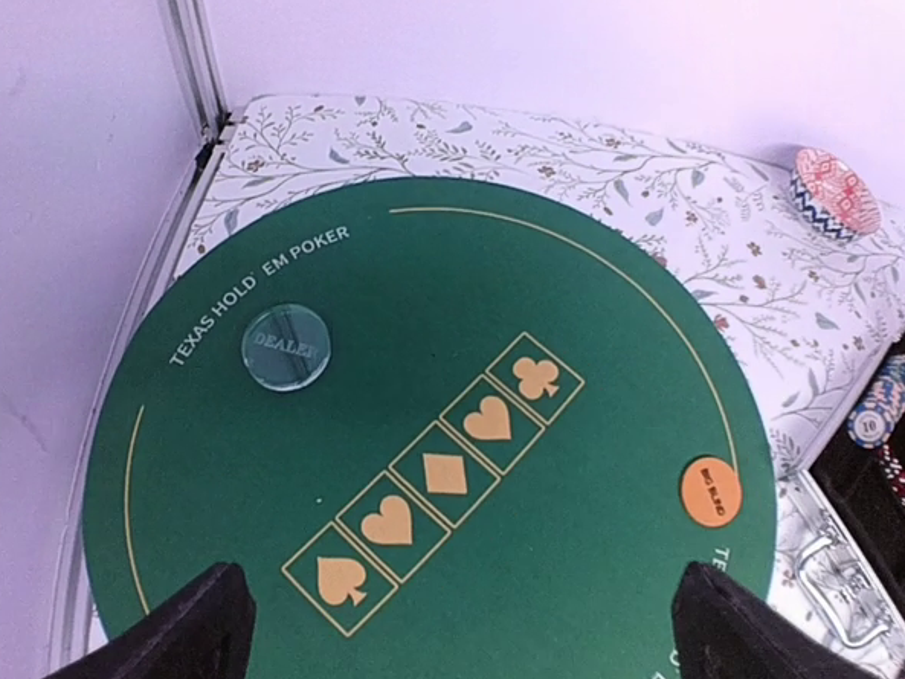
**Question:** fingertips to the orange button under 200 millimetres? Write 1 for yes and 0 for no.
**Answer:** 0

